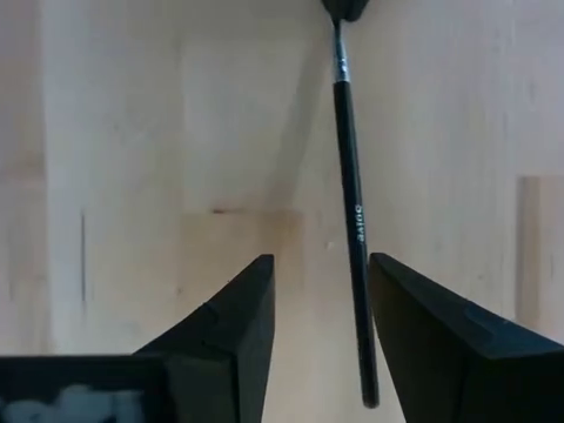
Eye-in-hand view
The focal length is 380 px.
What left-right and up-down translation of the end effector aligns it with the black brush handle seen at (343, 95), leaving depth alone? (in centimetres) 1cm to the right and 5cm up.
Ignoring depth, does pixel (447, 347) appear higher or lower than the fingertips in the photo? Lower.
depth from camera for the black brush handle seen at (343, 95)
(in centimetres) 14cm.
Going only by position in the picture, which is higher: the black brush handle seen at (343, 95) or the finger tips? The black brush handle seen at (343, 95).
